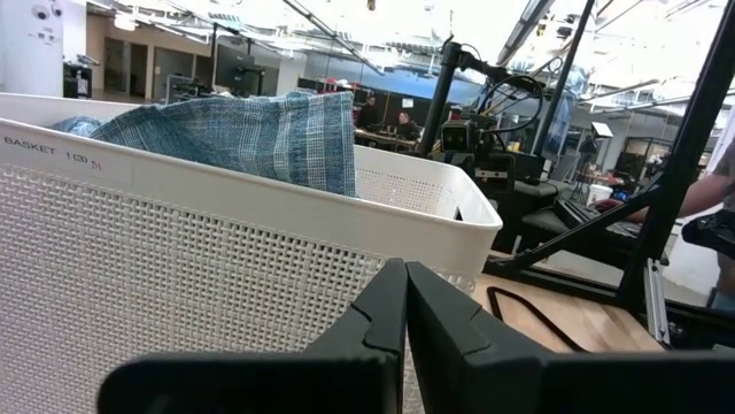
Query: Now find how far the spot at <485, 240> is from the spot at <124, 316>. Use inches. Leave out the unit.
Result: 6.9
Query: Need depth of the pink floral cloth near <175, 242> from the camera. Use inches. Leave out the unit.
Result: no pink floral cloth in view
